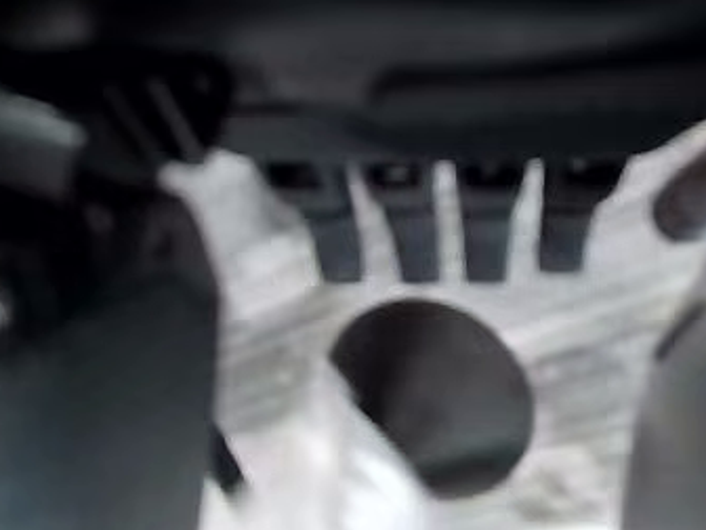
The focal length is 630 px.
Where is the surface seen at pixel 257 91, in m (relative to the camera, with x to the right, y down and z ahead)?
(-0.009, -0.018, 0.071)

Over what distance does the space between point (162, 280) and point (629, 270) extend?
55.1cm

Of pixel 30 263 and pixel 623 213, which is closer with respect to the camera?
pixel 30 263

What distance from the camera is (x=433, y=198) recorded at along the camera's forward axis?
11.9 centimetres

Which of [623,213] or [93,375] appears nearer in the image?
[93,375]

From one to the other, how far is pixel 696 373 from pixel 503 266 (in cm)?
5.4

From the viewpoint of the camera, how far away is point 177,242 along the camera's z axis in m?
0.121

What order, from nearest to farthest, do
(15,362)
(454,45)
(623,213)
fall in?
(454,45) < (15,362) < (623,213)

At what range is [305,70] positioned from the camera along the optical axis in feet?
0.215

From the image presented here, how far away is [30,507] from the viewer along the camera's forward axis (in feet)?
0.323

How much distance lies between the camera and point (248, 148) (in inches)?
3.52

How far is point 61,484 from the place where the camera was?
10.2 cm

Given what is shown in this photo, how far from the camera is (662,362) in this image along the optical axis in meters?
0.109

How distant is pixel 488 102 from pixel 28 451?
0.077 m

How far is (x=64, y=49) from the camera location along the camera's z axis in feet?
0.201

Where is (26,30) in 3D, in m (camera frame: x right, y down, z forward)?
(-0.026, -0.019, 0.060)

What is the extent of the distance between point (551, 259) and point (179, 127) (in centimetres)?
9.2

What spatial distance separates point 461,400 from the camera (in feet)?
2.102

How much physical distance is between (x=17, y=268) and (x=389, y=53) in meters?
0.056

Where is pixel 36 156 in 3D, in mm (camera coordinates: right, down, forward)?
(-41, -14, 94)

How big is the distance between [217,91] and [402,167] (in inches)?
1.52

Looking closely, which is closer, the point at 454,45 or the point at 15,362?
the point at 454,45

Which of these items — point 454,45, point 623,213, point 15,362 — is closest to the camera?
point 454,45
